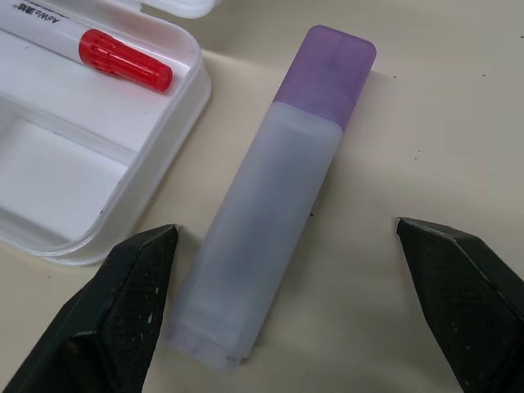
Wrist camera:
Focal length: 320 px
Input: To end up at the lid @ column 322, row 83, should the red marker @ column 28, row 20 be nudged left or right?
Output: right
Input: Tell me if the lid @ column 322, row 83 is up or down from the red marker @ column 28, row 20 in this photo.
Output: down
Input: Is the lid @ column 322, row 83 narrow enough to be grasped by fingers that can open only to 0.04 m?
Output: yes
